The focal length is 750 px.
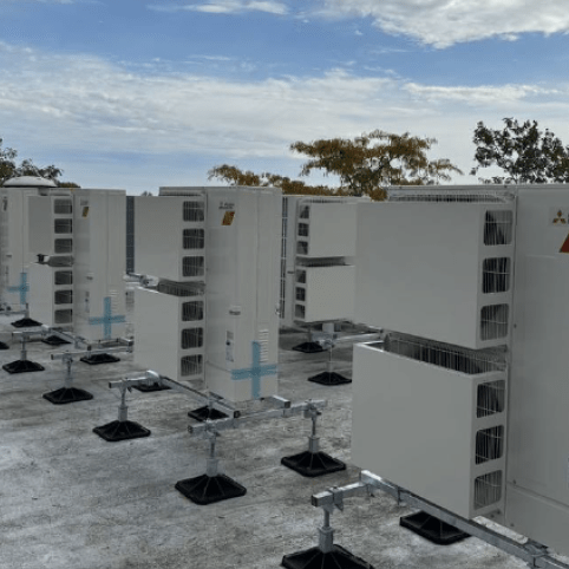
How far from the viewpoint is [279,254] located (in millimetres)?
8236

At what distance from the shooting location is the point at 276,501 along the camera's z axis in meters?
7.71

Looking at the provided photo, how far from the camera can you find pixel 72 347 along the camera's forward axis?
15209mm

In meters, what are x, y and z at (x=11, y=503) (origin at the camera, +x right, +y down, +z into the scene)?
(-2.76, 2.21, 7.58)

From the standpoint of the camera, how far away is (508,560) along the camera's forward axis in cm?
650

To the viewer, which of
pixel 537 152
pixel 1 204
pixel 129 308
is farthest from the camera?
pixel 537 152

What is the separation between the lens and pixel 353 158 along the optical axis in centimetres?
3609

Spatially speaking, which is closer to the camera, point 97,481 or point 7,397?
point 97,481

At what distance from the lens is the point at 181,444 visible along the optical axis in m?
9.42

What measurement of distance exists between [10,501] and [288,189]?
2953 centimetres

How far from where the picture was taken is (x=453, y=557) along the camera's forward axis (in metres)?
6.57

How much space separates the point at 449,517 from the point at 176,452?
4.49 meters

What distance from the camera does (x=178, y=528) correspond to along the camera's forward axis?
705 centimetres

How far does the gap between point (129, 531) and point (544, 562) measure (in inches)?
148

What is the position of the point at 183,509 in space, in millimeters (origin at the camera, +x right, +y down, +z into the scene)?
(-1005, 2236, 7475)

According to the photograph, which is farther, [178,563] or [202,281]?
[202,281]

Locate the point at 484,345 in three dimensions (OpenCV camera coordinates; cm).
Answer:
(133, 40, 498)

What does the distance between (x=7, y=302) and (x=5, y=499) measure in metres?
9.10

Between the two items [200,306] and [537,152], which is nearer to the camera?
[200,306]

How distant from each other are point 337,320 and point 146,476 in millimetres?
6922

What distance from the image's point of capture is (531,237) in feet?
16.0

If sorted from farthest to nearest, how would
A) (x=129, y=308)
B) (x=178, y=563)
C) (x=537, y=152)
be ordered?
(x=537, y=152) → (x=129, y=308) → (x=178, y=563)

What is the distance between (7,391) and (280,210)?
637cm
